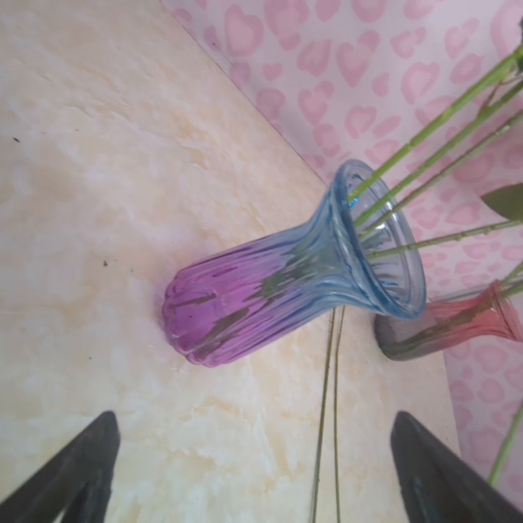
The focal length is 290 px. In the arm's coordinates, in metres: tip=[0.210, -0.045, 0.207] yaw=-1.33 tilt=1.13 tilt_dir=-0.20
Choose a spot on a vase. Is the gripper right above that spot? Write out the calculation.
Vase: pixel (247, 295)
Spot straight below the gripper: (73, 431)
Gap right in the picture: about 0.068 m
Gap up in the picture: about 0.085 m
Picture right, in the arm's axes = (cos(yaw), sin(yaw)) = (cos(-1.33), sin(-1.33)) = (0.238, -0.971)
Picture up, in the arm's axes = (-sin(yaw), cos(yaw)) = (0.971, 0.238)
Move = gap right * picture right + gap up * picture up = 0.068 * (0.238, -0.971) + 0.085 * (0.971, 0.238) = (0.099, -0.046) m
Goal = tip + move = (0.210, -0.045) + (0.099, -0.046) = (0.309, -0.091) m
Length of the move = sqrt(0.099^2 + (-0.046)^2) = 0.109 m
Lined up (within 0.02 m)? 0.109 >= 0.02, so no
